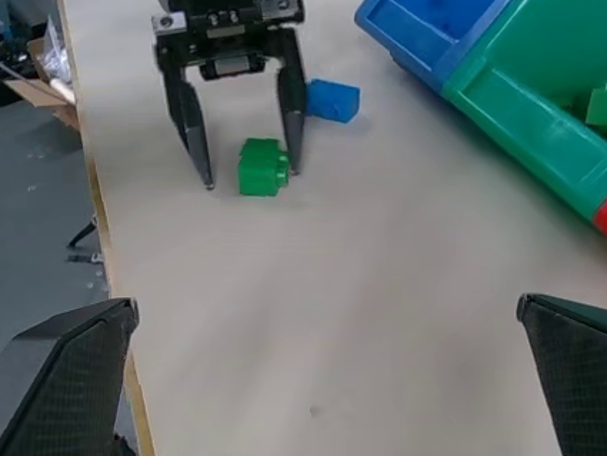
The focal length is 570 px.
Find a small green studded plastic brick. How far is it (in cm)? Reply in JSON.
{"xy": [264, 163], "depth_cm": 28.1}
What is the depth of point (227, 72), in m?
0.312
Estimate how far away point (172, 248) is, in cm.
26.0
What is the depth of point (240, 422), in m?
0.193
